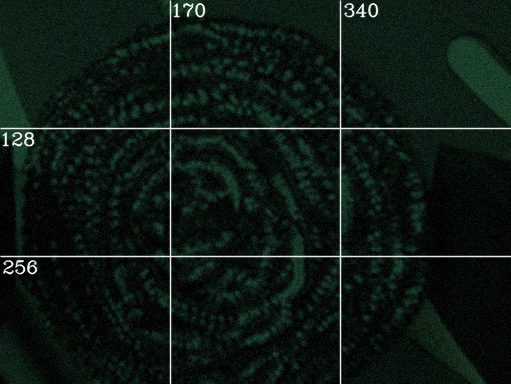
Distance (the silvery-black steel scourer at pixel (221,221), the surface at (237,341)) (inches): 0.6
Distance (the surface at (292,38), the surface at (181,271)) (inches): 1.2
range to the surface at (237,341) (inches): 3.2
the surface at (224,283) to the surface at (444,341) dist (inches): 2.5
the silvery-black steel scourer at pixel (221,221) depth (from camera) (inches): 3.1
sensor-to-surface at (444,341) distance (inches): 5.1
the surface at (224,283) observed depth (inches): 3.2
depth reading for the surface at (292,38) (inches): 3.2
